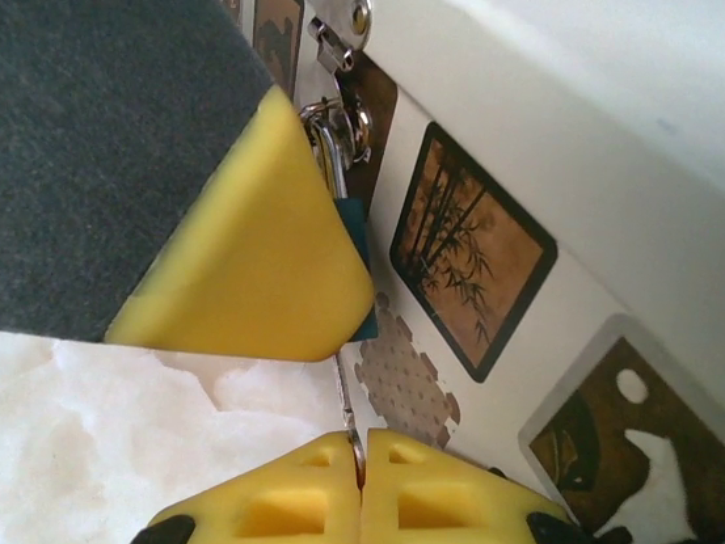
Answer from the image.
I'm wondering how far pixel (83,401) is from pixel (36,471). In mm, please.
Pixel (83,401) lies at a distance from pixel (36,471) of about 23 mm.
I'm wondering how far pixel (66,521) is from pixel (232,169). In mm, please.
Pixel (66,521) lies at a distance from pixel (232,169) of about 133 mm.
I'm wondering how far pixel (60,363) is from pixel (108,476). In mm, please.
Pixel (60,363) lies at a distance from pixel (108,476) of about 46 mm.
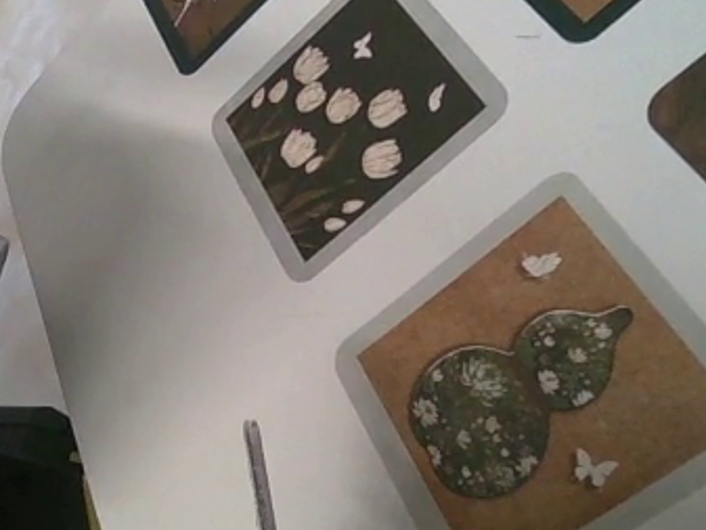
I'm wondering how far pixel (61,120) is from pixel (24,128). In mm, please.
Pixel (61,120) lies at a distance from pixel (24,128) of about 12 mm.
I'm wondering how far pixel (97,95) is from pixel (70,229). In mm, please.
Pixel (97,95) lies at a distance from pixel (70,229) of about 28 mm.
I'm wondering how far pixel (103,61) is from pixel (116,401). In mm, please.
Pixel (103,61) lies at a distance from pixel (116,401) of about 71 mm.
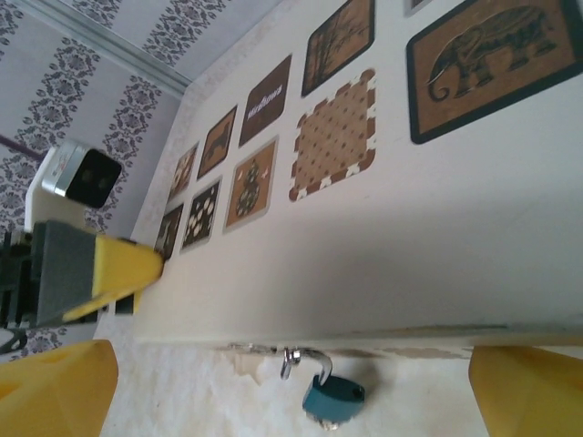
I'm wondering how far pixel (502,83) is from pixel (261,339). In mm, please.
Pixel (502,83) lies at a distance from pixel (261,339) of about 98 mm.
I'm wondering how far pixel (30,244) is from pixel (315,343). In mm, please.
Pixel (30,244) lies at a distance from pixel (315,343) of about 205 mm.
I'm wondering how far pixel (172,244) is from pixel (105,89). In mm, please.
Pixel (172,244) lies at a distance from pixel (105,89) of about 676 mm.
